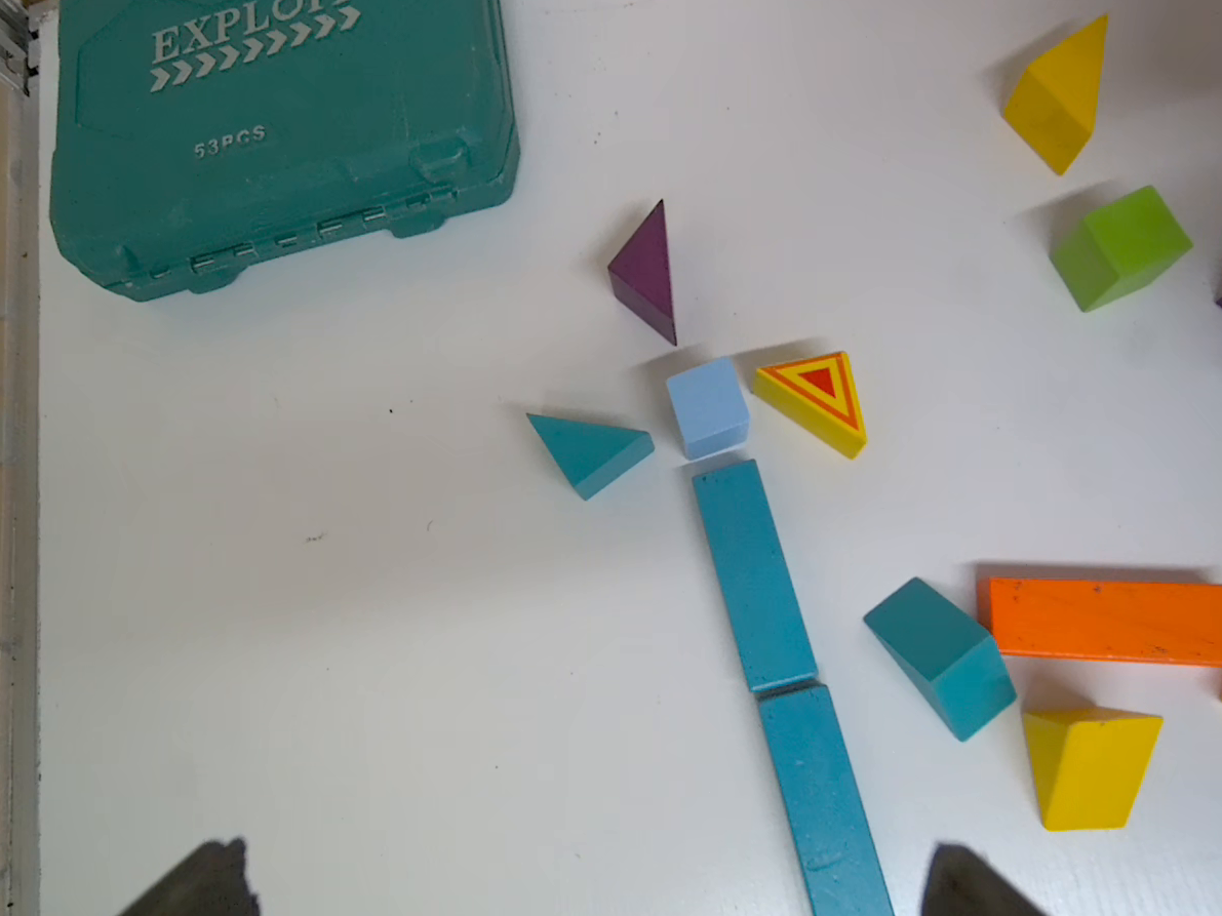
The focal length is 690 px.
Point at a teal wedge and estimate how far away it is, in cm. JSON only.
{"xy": [589, 447], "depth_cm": 30.3}
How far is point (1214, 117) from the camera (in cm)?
30.9
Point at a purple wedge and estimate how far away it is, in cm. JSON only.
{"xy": [647, 271], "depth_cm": 31.4}
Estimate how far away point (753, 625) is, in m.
0.289
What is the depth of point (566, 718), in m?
0.310
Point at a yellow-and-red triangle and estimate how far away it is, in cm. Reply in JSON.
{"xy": [824, 394], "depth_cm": 28.9}
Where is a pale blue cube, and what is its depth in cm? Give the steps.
Pixel: (708, 406)
Edges: (698, 366), (722, 452)
Span in the image = sqrt((722 - 698)**2 + (452 - 366)**2) = 89 px
True span ~ 3.7 cm
Distance from the camera = focal length * true span / span in the image = 690 * 3.7 / 89 = 28.7 cm
